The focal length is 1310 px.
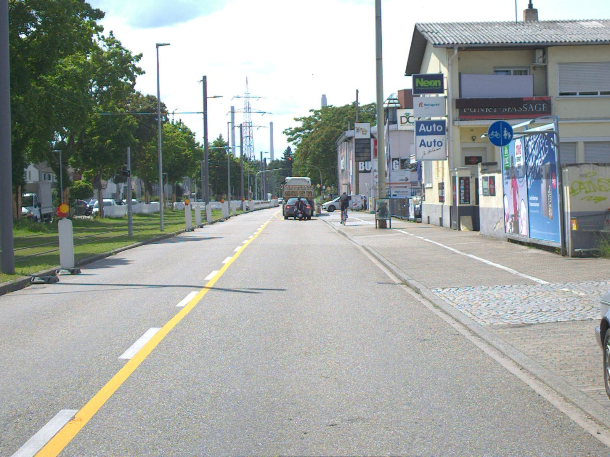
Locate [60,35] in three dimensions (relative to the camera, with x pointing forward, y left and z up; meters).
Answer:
(53.56, 9.98, 7.86)

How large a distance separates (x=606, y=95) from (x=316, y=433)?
44.4 meters

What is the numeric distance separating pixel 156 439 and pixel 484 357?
4.99 m

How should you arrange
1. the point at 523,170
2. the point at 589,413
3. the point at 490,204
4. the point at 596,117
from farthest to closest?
the point at 596,117
the point at 490,204
the point at 523,170
the point at 589,413

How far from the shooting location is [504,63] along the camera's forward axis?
170ft

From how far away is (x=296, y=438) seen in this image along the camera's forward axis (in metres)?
8.38

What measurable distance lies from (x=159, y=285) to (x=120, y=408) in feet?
42.3

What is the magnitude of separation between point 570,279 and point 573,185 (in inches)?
338

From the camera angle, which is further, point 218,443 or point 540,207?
point 540,207

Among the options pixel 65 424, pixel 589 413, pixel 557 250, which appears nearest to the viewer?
pixel 65 424

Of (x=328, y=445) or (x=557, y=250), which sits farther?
(x=557, y=250)

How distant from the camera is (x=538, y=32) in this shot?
50.3 metres

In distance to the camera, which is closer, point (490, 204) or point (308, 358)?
point (308, 358)

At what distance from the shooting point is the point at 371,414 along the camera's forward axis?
9167 mm

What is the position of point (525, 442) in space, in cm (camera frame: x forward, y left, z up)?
(829, -140, -135)

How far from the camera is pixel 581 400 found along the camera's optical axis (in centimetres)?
995

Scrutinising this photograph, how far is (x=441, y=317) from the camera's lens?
649 inches

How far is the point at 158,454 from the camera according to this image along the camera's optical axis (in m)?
7.76

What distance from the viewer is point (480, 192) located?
48.1m

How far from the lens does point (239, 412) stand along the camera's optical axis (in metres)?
9.44

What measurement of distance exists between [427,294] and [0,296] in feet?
23.1

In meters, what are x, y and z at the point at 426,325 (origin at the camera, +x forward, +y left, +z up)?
(15.40, -1.43, -1.14)

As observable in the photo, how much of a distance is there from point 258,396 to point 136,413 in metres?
1.08
